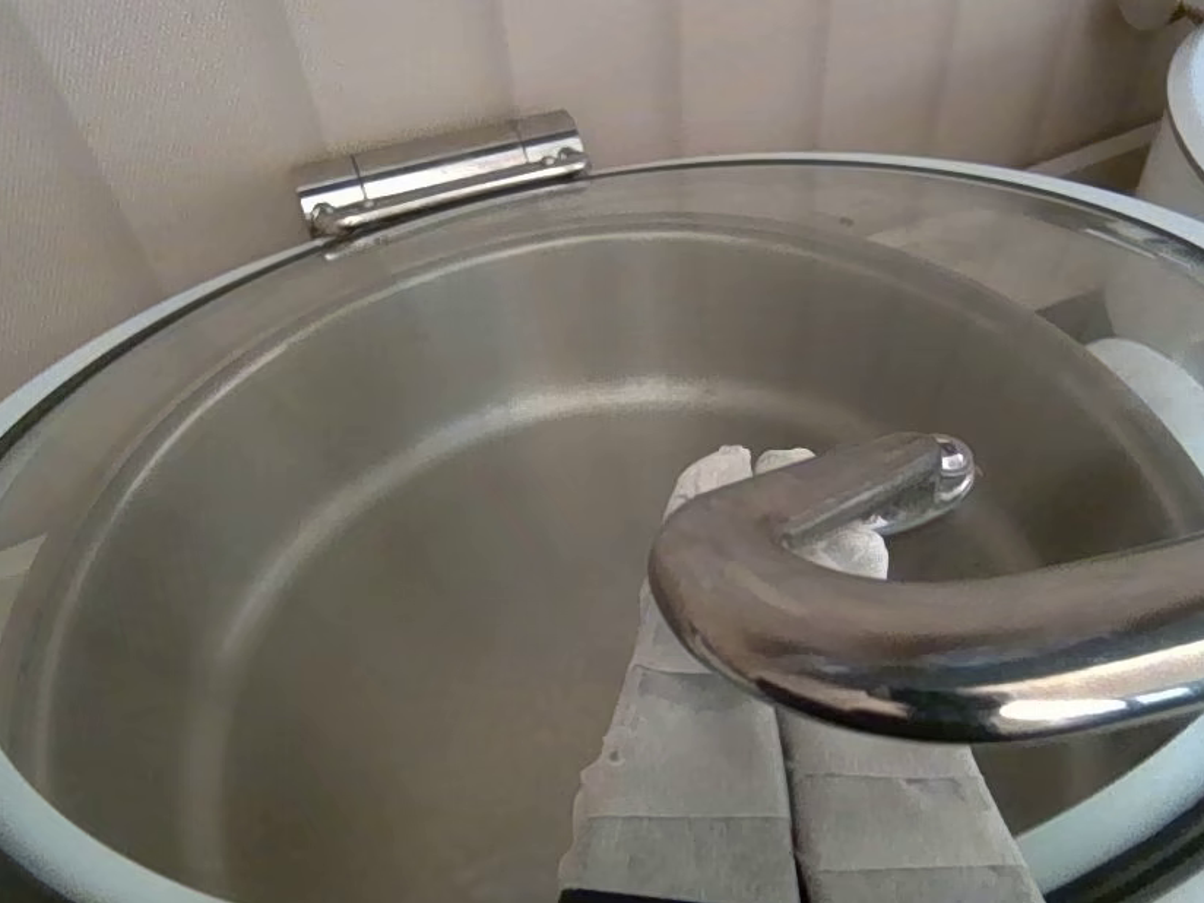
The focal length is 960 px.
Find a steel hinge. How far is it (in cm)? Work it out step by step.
Pixel: (396, 180)
Edges: (299, 206), (579, 136)
Apparent span = √((579 − 299)² + (206 − 136)²) = 289 px
True span ≈ 11.2 cm
Depth = focal length × true span / apparent span = 960 × 11.2 / 289 = 37.2 cm
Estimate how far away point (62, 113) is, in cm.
31.8
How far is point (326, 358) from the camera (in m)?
0.304
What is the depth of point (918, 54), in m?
0.454
